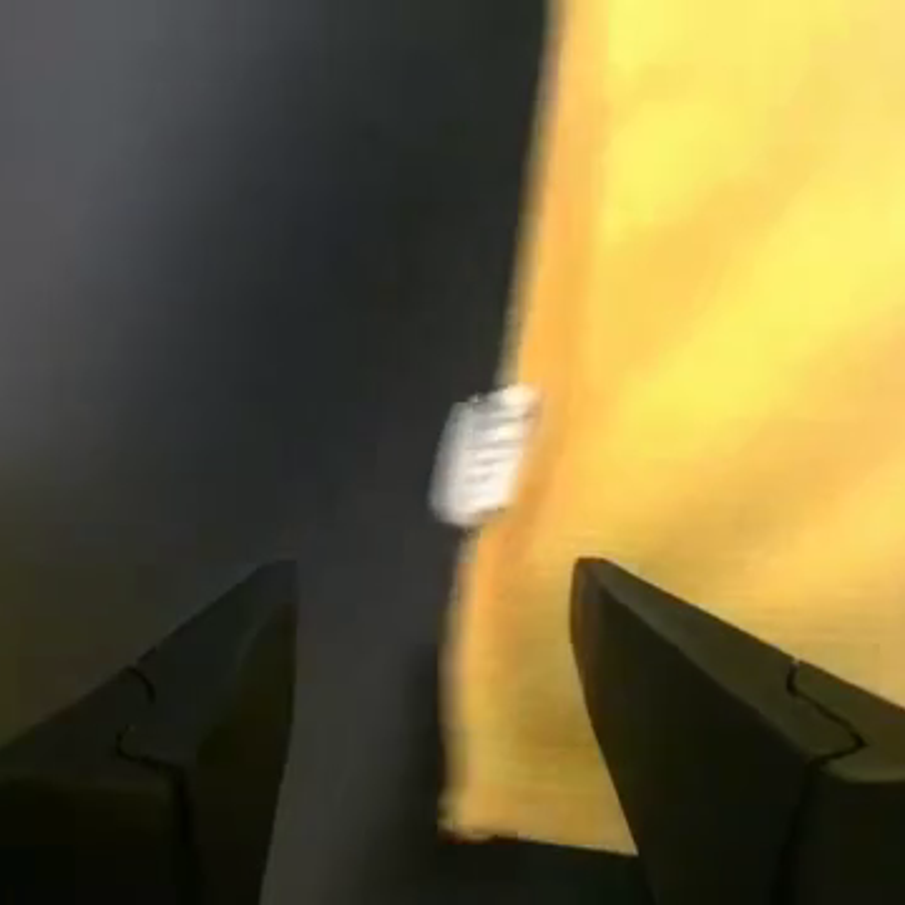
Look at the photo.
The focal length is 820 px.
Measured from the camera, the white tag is 14 cm away.
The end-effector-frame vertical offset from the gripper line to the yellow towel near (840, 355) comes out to 3 cm up.
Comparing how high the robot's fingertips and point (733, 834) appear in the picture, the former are higher.
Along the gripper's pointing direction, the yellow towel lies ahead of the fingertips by 2 cm.
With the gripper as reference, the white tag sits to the right.
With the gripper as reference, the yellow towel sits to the right.
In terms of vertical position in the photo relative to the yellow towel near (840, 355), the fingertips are further down.
